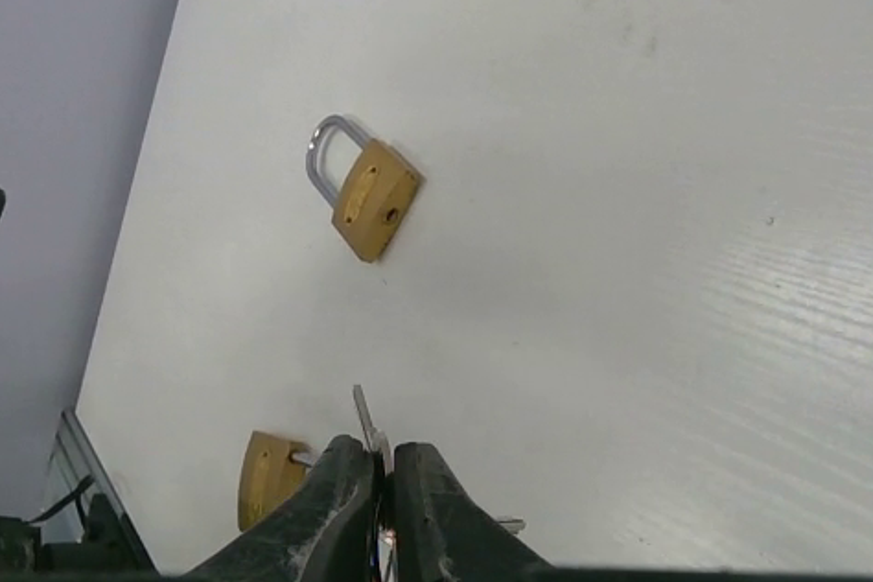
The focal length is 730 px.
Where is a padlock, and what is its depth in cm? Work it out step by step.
Pixel: (378, 190)
Edges: (333, 214), (381, 142)
Apparent span = √((381 - 333)² + (214 - 142)²) = 87 px
True span ≈ 5.0 cm
Depth = focal length · true span / apparent span = 730 · 5.0 / 87 = 42.0 cm
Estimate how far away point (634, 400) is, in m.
0.271
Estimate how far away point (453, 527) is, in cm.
9.3
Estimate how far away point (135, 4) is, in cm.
76.0
